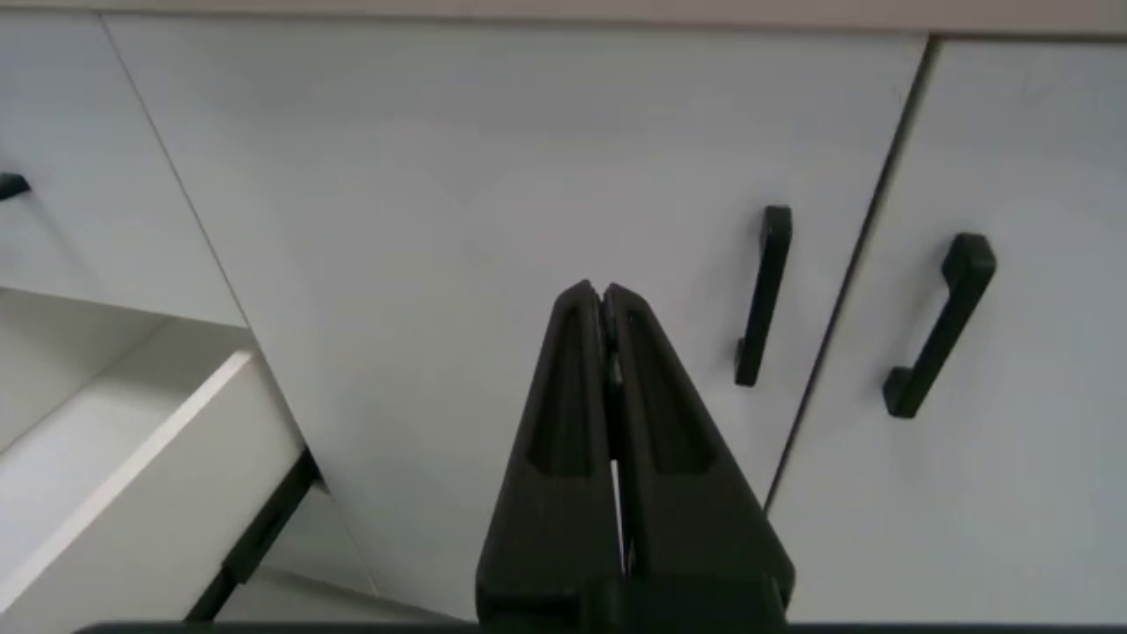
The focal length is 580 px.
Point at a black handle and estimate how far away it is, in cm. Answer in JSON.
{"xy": [969, 263], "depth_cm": 24.5}
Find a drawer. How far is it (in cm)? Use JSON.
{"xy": [103, 243], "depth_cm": 41.9}
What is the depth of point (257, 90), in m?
0.297
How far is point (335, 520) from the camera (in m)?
0.615
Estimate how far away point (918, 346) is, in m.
0.304
